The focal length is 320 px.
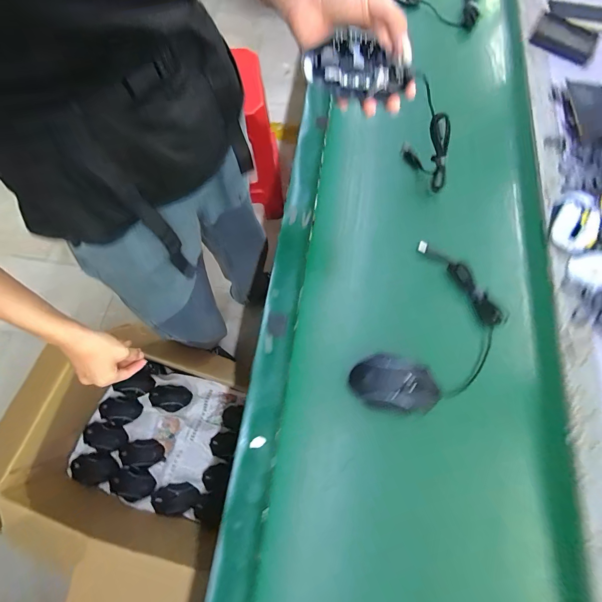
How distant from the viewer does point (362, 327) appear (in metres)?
0.612

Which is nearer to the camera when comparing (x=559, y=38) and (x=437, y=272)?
(x=437, y=272)

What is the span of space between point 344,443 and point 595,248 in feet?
1.703

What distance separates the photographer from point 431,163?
1.797ft

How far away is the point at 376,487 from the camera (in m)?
0.517

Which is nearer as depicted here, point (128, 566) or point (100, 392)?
point (128, 566)

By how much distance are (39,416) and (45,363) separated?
0.124 meters

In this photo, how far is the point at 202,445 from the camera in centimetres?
89.7

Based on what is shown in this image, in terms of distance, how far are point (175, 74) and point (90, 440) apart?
942 mm

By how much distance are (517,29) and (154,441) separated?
1355mm

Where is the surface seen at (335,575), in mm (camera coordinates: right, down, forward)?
(52, 418, 486)

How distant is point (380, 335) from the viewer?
58.7 centimetres

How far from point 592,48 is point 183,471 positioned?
55.10 inches

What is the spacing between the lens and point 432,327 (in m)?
0.528

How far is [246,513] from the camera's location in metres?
0.386

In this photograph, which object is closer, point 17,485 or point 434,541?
point 434,541

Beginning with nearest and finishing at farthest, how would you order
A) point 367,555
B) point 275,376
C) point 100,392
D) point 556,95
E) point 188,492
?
point 275,376, point 367,555, point 556,95, point 188,492, point 100,392

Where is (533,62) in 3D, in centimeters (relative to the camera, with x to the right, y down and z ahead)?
(49.7, -51.0, 68.2)

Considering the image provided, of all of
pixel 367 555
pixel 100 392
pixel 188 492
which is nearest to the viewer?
pixel 367 555

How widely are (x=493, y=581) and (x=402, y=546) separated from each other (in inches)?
4.58

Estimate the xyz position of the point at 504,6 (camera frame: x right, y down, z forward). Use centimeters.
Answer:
(48.7, -70.4, 76.2)

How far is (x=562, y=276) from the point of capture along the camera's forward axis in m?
0.517

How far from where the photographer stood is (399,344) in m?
0.564
